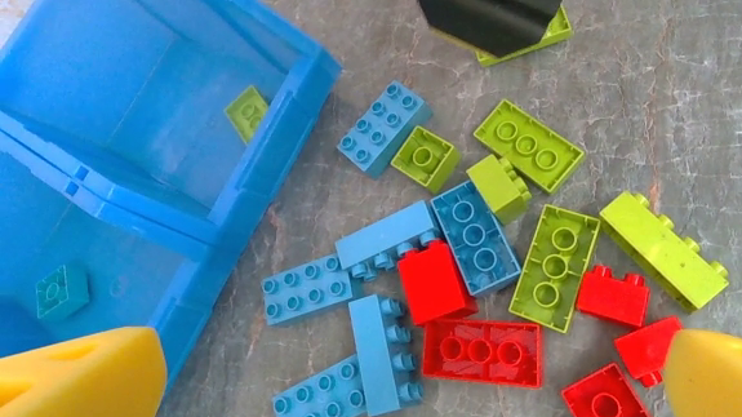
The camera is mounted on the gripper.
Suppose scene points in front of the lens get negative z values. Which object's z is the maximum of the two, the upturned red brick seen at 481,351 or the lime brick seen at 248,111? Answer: the upturned red brick
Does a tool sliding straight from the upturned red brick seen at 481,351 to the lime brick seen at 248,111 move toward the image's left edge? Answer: yes
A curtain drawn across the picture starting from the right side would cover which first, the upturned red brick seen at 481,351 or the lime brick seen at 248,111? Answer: the upturned red brick
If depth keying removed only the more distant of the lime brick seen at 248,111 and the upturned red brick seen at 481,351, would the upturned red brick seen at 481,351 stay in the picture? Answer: yes
